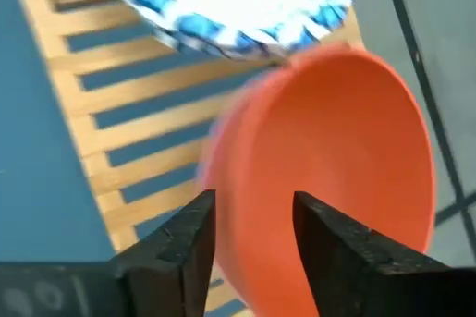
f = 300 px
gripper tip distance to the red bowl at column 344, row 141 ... 112 millimetres
